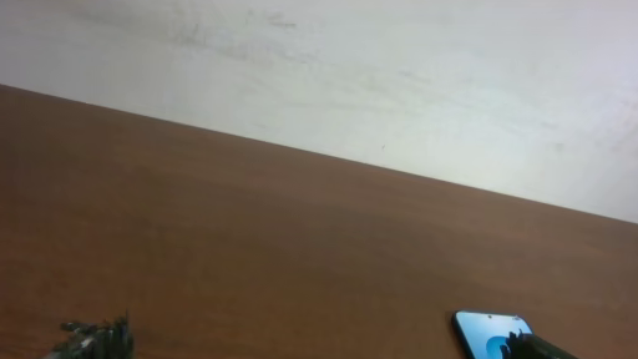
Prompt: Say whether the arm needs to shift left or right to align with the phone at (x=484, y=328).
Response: right

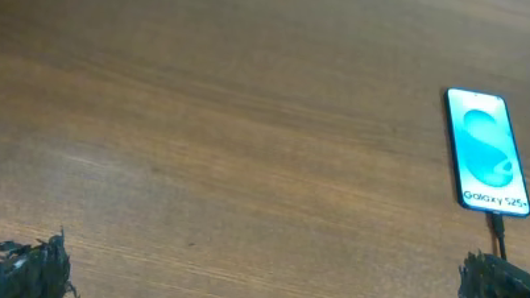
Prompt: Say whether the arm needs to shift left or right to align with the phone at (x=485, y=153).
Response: right

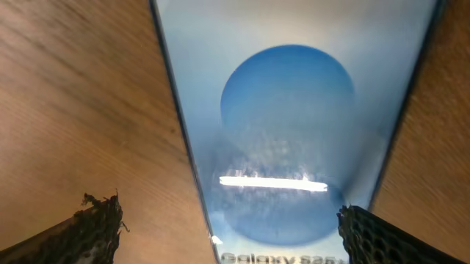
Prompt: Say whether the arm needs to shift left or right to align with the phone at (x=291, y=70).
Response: right

